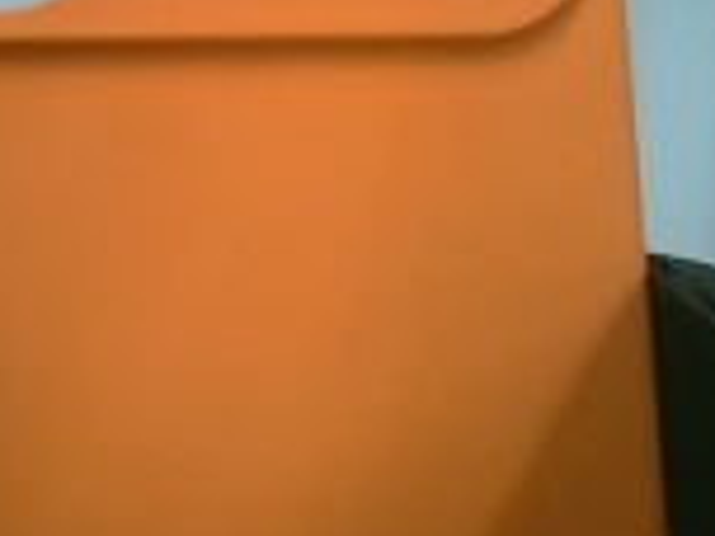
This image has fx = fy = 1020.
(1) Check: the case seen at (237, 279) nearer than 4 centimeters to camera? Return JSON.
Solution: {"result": false}
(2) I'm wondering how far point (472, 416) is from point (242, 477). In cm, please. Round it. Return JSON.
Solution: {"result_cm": 2}
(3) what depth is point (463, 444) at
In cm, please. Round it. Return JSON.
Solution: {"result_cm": 9}
